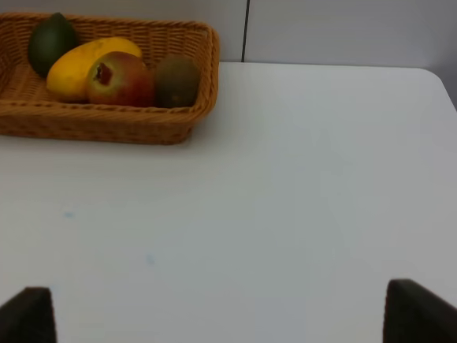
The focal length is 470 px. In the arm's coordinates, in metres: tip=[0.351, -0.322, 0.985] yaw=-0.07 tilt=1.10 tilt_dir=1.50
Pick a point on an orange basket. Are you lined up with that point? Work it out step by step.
Orange basket: pixel (87, 125)
Spot straight below the gripper: below the image
Error right in the image ≈ -0.130 m
Error up in the image ≈ 0.338 m
Image right, in the arm's axes = (cos(yaw), sin(yaw)) = (cos(-0.07), sin(-0.07)) = (0.998, -0.070)
Image up, in the arm's axes = (-sin(yaw), cos(yaw)) = (0.070, 0.998)
Move = error right × image right + error up × image up = -0.130 × (0.998, -0.070) + 0.338 × (0.070, 0.998) = (-0.106, 0.346) m
New position = tip + move = (0.351, -0.322) + (-0.106, 0.346) = (0.245, 0.024) m
Distance to move = √((-0.106)² + 0.346²) = 0.362 m
Lined up (within 0.02 m)? 0.362 ≥ 0.02, so no
